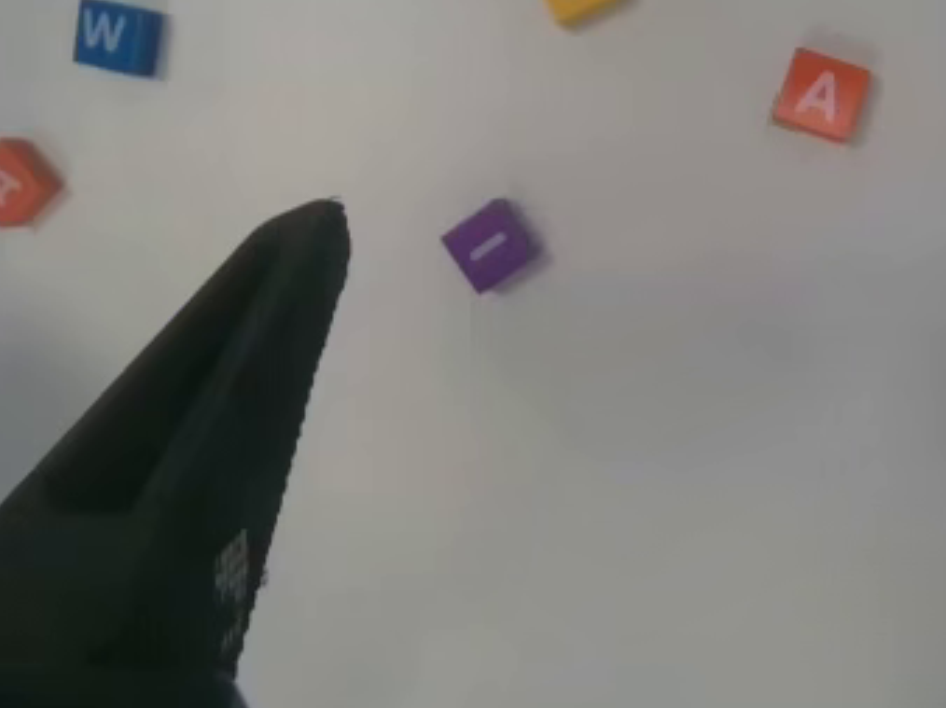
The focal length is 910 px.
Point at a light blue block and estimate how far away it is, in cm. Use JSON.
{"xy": [116, 29], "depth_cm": 39.1}
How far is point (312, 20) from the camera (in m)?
0.394
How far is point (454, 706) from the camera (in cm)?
42.7
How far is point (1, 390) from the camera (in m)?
0.439
